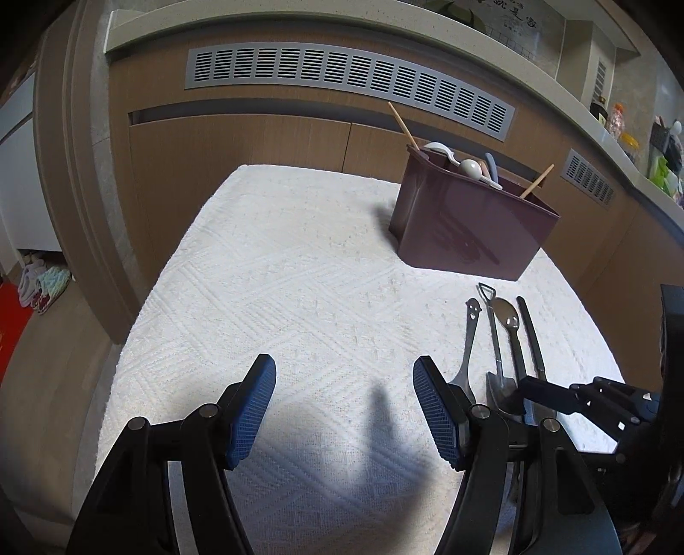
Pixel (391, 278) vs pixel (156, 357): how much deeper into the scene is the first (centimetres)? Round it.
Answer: 10 cm
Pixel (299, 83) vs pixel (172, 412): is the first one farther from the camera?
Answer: Yes
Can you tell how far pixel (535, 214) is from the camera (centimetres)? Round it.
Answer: 22 cm
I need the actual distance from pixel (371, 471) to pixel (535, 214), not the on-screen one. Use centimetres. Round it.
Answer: 28 cm
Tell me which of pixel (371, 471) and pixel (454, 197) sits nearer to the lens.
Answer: Pixel (371, 471)
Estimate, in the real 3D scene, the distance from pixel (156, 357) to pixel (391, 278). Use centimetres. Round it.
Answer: 20 cm
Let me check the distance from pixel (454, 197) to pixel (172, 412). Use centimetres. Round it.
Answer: 26 cm
